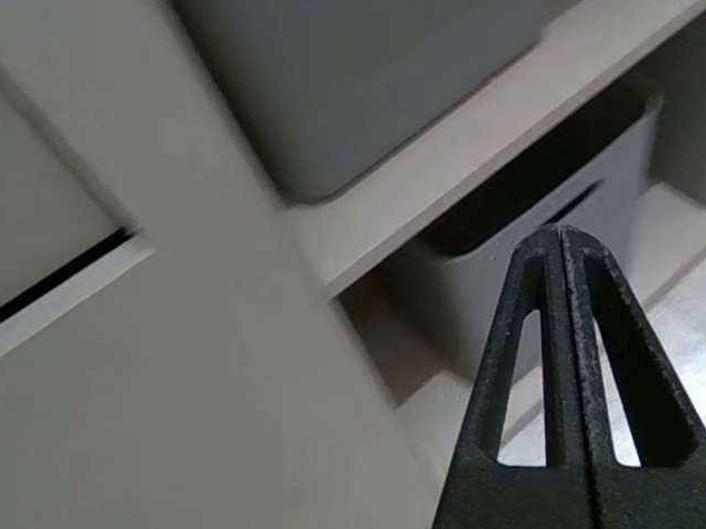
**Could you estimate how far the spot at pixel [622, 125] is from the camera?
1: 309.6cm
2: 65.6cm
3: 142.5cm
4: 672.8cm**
2

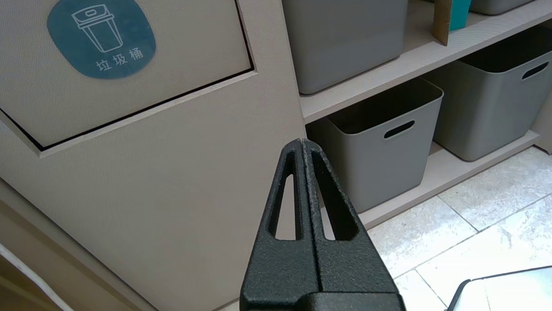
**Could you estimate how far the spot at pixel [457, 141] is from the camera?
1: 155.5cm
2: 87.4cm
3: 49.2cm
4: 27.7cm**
2

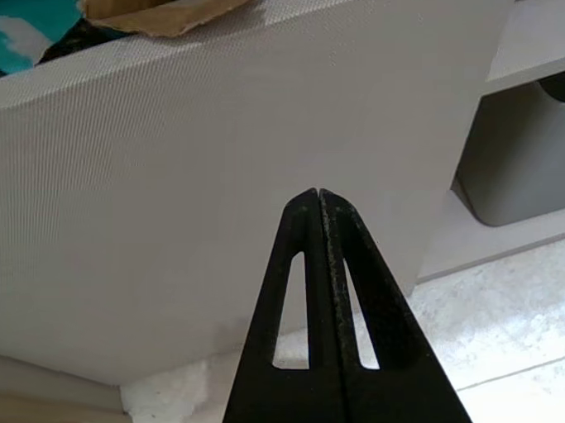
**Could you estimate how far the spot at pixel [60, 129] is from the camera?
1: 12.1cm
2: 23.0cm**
2

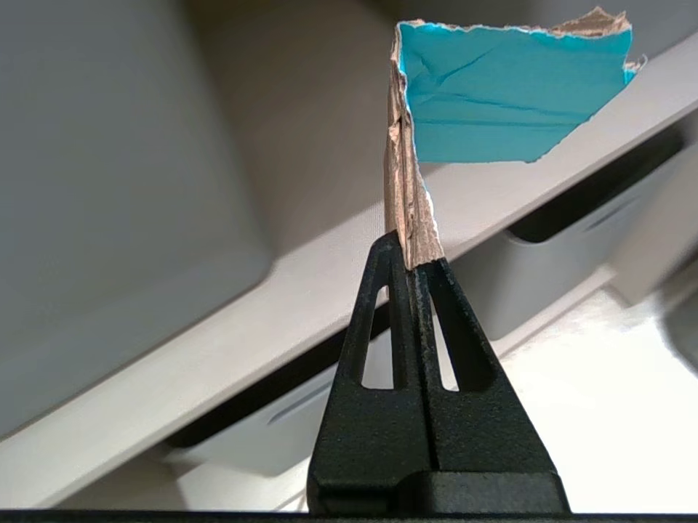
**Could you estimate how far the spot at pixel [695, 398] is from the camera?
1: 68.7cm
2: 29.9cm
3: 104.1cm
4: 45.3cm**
1

